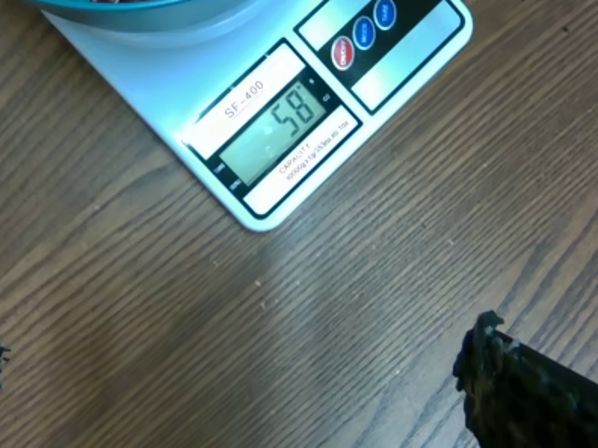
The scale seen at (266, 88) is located 15.3cm from the end effector's fingertips.
